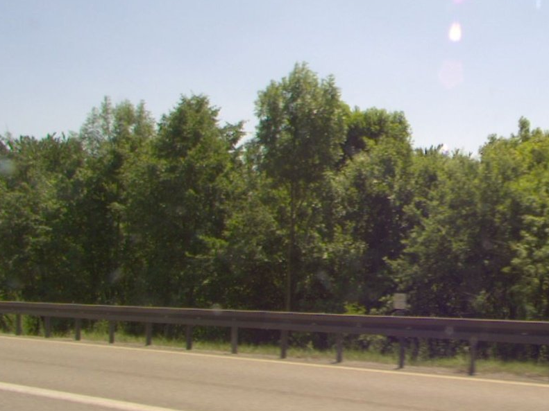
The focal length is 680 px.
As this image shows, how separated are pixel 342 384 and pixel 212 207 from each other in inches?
719

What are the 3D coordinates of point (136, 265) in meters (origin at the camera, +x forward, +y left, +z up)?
(29.61, 5.45, -2.38)

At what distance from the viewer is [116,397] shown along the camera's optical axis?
8.58 meters

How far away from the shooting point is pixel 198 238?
27.1m

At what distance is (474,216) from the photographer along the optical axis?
16.6 m

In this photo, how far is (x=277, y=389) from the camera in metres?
8.55

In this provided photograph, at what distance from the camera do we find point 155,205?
82.5ft

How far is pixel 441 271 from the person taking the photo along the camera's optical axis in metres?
16.5

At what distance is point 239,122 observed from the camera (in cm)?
2811

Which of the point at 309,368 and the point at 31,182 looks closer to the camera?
the point at 309,368

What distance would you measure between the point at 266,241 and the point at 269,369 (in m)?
16.5

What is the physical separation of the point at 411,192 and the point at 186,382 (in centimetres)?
1118

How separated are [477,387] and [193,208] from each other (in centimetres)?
1741

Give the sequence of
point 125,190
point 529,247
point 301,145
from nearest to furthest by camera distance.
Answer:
point 529,247
point 301,145
point 125,190

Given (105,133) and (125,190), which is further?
(105,133)

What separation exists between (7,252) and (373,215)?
654 inches

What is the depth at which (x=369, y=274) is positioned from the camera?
847 inches

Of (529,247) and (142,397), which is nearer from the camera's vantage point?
(142,397)

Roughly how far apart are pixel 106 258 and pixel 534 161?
18.4 m

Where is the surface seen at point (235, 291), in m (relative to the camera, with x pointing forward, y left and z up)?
(27.84, 1.47, -3.29)

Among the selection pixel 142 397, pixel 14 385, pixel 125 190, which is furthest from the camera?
pixel 125 190

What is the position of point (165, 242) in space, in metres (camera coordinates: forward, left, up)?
(25.18, 3.66, -1.28)

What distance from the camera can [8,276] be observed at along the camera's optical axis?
3566cm
